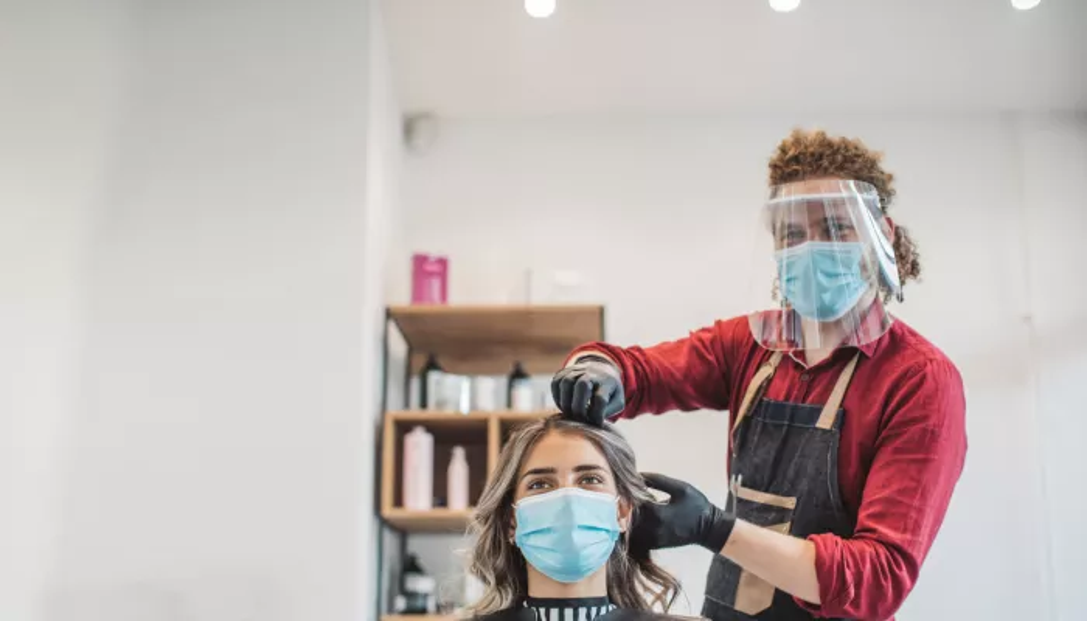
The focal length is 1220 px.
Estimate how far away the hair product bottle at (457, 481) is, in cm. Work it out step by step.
Endpoints: (458, 445), (457, 510)
Actual size ≈ 21.2 cm
Apparent size = sqrt((458 - 457)^2 + (510 - 445)^2) = 65 px
Distance from the camera = focal length * actual size / apparent size = 1220 * 21.2 / 65 = 397.9 cm
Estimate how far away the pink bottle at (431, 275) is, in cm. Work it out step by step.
Endpoints: (429, 254), (429, 304)
Actual size ≈ 17.3 cm
Apparent size = 304 - 254 = 50 px
Distance from the camera = focal length * actual size / apparent size = 1220 * 17.3 / 50 = 422.1 cm
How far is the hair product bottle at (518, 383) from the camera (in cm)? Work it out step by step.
Endpoints: (520, 362), (520, 410)
Actual size ≈ 15.9 cm
Apparent size = 410 - 362 = 48 px
Distance from the camera = focal length * actual size / apparent size = 1220 * 15.9 / 48 = 404.1 cm
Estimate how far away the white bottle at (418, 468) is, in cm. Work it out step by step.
Endpoints: (419, 425), (416, 511)
Actual size ≈ 27.3 cm
Apparent size = sqrt((419 - 416)^2 + (511 - 425)^2) = 86 px
Distance from the camera = focal length * actual size / apparent size = 1220 * 27.3 / 86 = 387.3 cm
